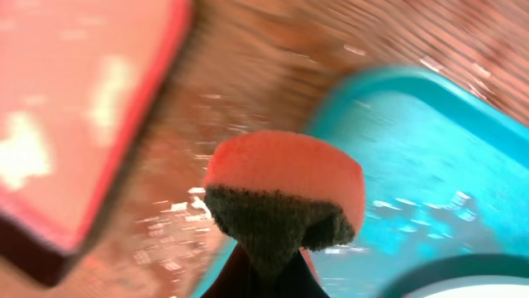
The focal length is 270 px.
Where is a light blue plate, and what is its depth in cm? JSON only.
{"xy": [440, 149], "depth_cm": 17.0}
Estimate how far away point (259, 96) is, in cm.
19.0
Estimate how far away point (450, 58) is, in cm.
16.0
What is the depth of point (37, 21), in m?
0.20
